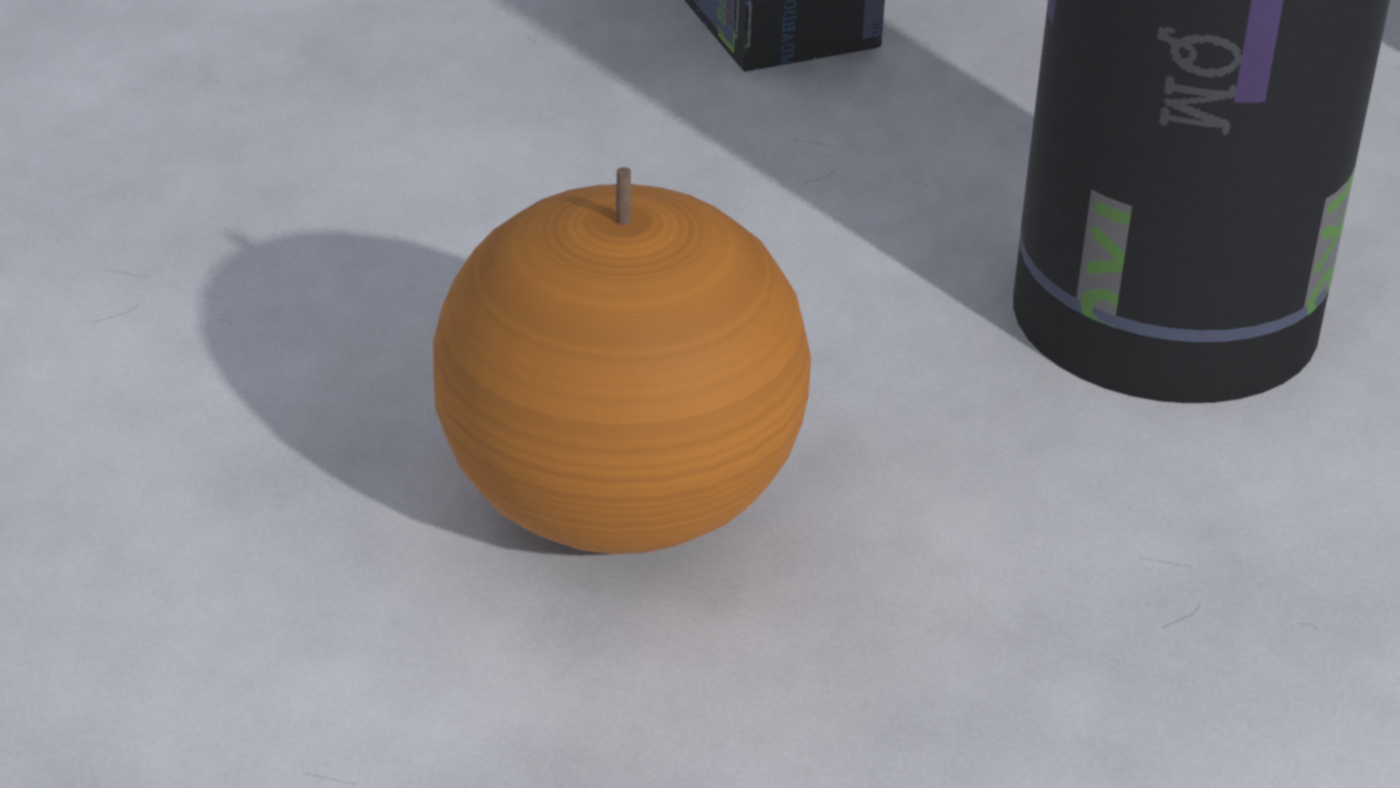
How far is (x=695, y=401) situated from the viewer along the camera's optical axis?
43.1cm

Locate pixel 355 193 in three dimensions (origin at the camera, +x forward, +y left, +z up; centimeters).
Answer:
(56.4, 7.5, 4.4)

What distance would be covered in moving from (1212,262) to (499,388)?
0.14 meters

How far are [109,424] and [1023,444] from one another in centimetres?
17.6

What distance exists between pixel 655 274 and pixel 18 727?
0.427 ft

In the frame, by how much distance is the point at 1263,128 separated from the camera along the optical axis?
47.3 centimetres

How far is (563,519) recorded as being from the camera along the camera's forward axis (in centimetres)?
44.2

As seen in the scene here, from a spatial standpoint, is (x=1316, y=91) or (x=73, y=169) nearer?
(x=1316, y=91)

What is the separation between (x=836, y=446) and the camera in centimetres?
49.6

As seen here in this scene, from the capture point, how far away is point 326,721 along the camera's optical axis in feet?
1.42

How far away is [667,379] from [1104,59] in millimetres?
110

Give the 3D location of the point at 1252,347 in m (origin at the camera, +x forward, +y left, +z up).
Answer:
(0.504, -0.108, 0.009)

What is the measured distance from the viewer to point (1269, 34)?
1.513 feet

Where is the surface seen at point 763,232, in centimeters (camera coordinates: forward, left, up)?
(55.6, -1.4, 3.5)

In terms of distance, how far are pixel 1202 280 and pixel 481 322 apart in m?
0.14

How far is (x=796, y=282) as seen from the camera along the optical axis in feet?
1.77

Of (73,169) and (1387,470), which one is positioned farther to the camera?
(73,169)

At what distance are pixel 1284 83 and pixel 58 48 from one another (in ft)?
0.97

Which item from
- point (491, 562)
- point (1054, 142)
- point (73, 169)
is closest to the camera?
point (491, 562)

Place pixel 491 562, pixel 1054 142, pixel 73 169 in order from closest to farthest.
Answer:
1. pixel 491 562
2. pixel 1054 142
3. pixel 73 169

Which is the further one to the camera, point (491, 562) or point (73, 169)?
point (73, 169)

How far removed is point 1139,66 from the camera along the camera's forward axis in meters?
0.47

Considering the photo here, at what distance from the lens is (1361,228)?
0.56 m
